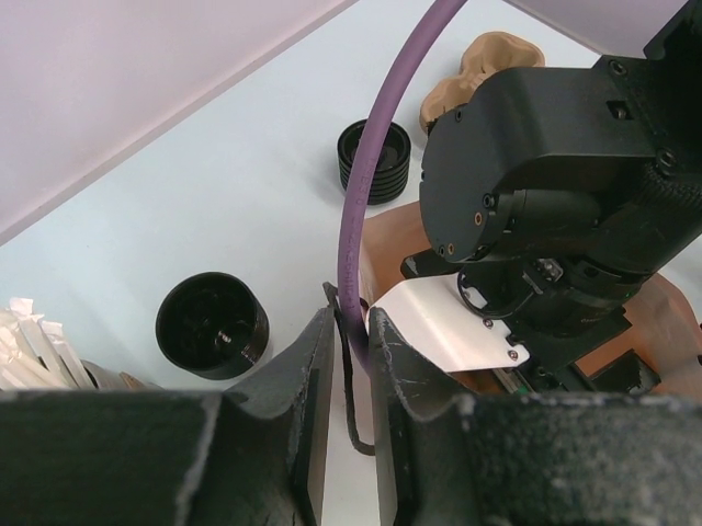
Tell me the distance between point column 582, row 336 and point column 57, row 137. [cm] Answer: 63.5 centimeters
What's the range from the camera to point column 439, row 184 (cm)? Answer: 16.9 centimeters
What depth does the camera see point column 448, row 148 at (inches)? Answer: 6.3 inches
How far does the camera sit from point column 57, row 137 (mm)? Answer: 550 millimeters
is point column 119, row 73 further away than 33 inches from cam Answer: no
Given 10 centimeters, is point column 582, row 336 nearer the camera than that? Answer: no
